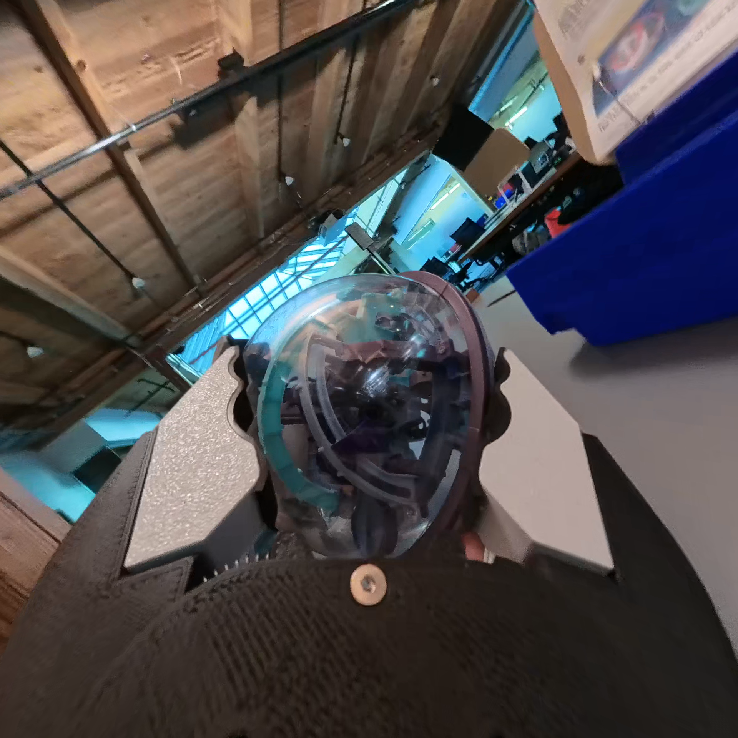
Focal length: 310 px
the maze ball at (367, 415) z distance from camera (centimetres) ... 12.8
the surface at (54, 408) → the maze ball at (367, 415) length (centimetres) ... 606.5
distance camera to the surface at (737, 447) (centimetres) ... 13.4
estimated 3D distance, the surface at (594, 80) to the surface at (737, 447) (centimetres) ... 40.8
